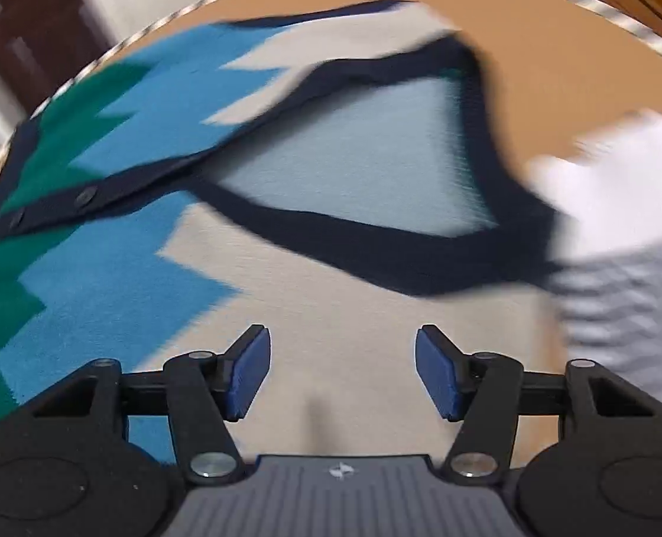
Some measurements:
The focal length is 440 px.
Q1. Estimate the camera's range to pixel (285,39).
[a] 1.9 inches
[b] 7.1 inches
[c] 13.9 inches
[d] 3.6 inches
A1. c

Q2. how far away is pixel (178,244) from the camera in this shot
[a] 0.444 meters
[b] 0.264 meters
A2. b

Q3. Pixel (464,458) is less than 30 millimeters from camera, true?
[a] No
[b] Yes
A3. a

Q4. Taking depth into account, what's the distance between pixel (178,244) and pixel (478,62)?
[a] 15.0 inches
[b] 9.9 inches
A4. b

